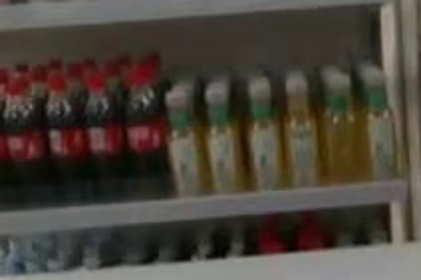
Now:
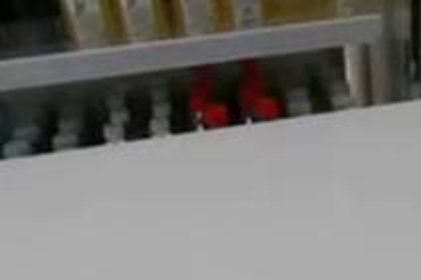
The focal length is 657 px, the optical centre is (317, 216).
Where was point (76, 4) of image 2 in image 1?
[181, 167]
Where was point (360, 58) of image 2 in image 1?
[397, 212]
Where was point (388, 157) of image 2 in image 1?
[345, 276]
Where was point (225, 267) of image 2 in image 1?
out of view
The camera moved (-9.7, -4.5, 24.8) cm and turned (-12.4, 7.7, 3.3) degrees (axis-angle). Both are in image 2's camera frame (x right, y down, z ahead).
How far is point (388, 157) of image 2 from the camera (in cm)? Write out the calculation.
Match in image 1: (345, 276)
Lens distortion: small
With the camera's turn undone = (345, 276) rotated by (12.4, -7.7, -3.3) degrees = (255, 134)
Disparity in x = 255 - 388 = -133 px
Pixels from centre = 255 - 317 = -62 px
Depth = (focal length * move right - pixels from centre * move ahead) / disparity = (657 * (-9.7) - (-62) * 24.8) / (-133) = (-6372.9 - (-1537.6)) / (-133) = -4835.3 / (-133) = 36.4 cm
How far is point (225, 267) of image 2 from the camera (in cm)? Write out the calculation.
Match in image 1: out of view, so can't triangulate
Estimated depth ≈ 29.3 cm
